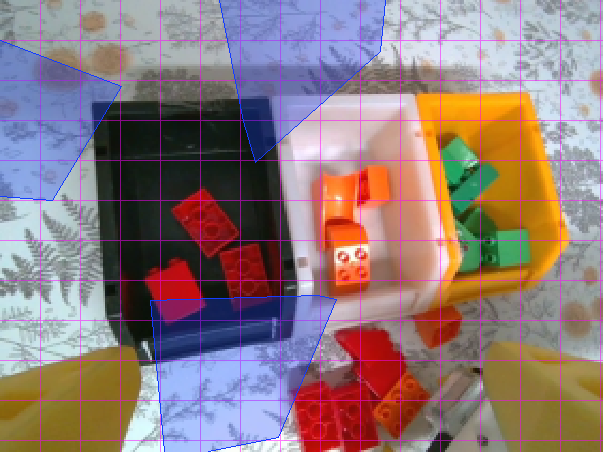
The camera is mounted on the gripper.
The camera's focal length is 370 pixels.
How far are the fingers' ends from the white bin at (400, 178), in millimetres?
250

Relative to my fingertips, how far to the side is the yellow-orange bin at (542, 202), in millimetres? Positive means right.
+208

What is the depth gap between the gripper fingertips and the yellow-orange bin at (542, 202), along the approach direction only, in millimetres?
230

